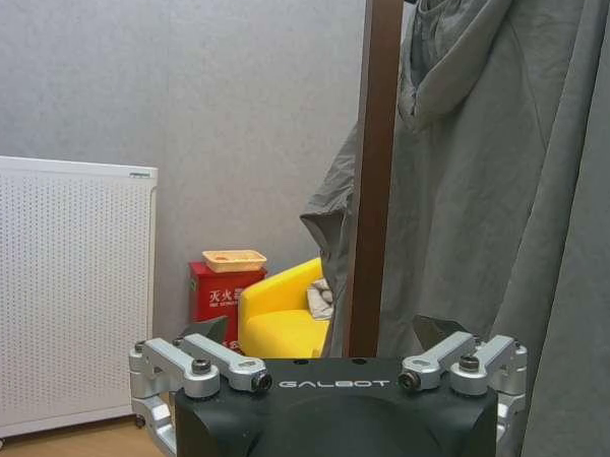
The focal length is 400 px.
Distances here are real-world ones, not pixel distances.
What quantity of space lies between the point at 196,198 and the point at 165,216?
6.95 inches

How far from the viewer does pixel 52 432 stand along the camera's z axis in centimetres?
139.8

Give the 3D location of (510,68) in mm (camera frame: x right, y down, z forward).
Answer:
(194, -151, 381)

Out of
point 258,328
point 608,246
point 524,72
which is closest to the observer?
point 608,246

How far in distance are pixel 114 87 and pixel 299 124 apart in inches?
36.31

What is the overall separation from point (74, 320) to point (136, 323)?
207mm

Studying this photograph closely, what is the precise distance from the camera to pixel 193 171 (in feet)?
6.455

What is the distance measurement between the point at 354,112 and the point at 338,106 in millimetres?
104

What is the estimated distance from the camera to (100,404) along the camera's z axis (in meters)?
1.446

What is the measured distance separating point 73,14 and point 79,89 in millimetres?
299

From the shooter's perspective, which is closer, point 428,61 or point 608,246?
point 608,246

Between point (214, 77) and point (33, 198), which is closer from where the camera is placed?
point (33, 198)

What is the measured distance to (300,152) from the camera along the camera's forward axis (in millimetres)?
2224

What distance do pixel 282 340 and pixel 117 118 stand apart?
1.214 m

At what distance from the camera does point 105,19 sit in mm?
1703

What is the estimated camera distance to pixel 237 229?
211.6cm

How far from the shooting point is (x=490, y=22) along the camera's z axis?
1.280ft

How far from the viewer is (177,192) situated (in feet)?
6.375

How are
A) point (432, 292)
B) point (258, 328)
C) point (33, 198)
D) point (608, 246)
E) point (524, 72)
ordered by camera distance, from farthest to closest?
1. point (258, 328)
2. point (33, 198)
3. point (432, 292)
4. point (524, 72)
5. point (608, 246)

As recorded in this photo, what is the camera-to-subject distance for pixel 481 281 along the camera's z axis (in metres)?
0.391

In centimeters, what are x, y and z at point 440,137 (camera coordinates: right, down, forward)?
(16.0, -10.7, 47.6)

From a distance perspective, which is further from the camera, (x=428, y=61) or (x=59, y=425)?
(x=59, y=425)

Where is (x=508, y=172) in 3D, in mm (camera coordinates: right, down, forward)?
(188, -52, 372)
